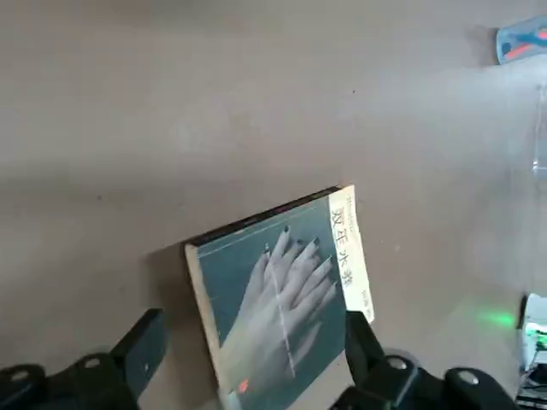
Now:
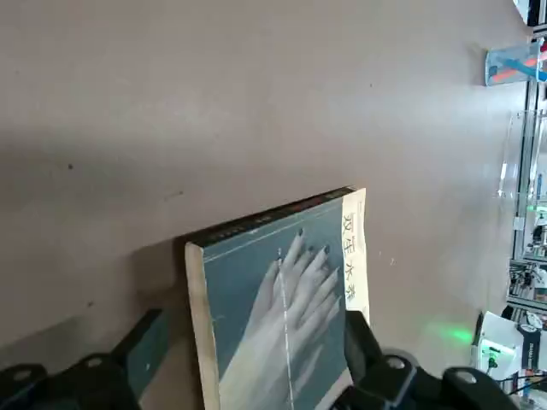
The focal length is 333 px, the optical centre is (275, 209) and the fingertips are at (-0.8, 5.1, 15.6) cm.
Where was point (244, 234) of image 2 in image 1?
[231, 234]
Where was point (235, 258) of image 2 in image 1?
[225, 253]
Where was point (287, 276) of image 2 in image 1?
[277, 265]
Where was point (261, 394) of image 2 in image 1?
[261, 359]
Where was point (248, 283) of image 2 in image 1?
[240, 272]
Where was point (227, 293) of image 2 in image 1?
[222, 280]
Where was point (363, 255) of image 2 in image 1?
[359, 245]
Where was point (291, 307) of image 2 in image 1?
[283, 291]
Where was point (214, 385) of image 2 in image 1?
[217, 349]
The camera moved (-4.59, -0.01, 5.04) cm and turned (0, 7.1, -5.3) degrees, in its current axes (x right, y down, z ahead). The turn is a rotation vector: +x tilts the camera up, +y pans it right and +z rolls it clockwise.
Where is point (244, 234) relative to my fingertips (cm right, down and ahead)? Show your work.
In image 1: (231, 234)
Lens distortion: small
Without the rotation = (231, 234) rotated by (0, -7.1, 5.3) degrees = (186, 228)
Parallax in x = 186 - 244 = -58 px
Pixels from centre = 186 - 275 = -89 px
Depth = (focal length * move right - pixels from centre * move ahead) / parallax = (333 * (-4.59) - (-89) * 5.04) / (-58) = (-1528.47 - (-448.56)) / (-58) = -1079.91 / (-58) = 18.6 cm
Right of the camera = (x - centre x) * depth / focal length = (244 - 275) * 18.6 / 333 = -1.7 cm
Down from the camera = (y - centre y) * depth / focal length = (234 - 209) * 18.6 / 333 = 1.4 cm
From the fingertips = (right, down, depth) - fingertips = (-1.7, 1.4, 18.6) - (-0.8, 5.1, 15.6) = (-0.9, -3.7, 3.0) cm
Would closing now pinch that exact spot? no
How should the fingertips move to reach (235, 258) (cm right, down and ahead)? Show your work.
In image 1: (225, 253)
Lens distortion: small
Without the rotation = (225, 253) rotated by (0, -7.1, 5.3) degrees = (178, 247)
Parallax in x = 178 - 235 = -57 px
Pixels from centre = 178 - 275 = -97 px
Depth = (focal length * move right - pixels from centre * move ahead) / parallax = (333 * (-4.59) - (-97) * 5.04) / (-57) = (-1528.47 - (-488.88)) / (-57) = -1039.59 / (-57) = 18.2 cm
Right of the camera = (x - centre x) * depth / focal length = (235 - 275) * 18.2 / 333 = -2.2 cm
Down from the camera = (y - centre y) * depth / focal length = (258 - 209) * 18.2 / 333 = 2.7 cm
From the fingertips = (right, down, depth) - fingertips = (-2.2, 2.7, 18.2) - (-0.8, 5.1, 15.6) = (-1.4, -2.4, 2.6) cm
Would closing now pinch that exact spot? no
